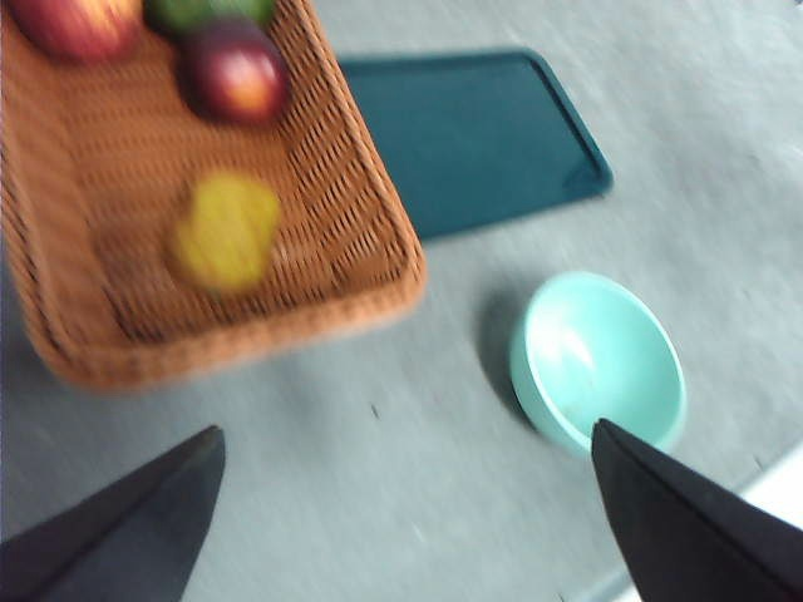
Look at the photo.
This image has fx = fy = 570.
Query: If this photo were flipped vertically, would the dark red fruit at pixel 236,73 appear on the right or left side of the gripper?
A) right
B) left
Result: B) left
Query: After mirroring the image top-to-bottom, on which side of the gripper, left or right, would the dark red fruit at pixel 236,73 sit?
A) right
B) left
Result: B) left
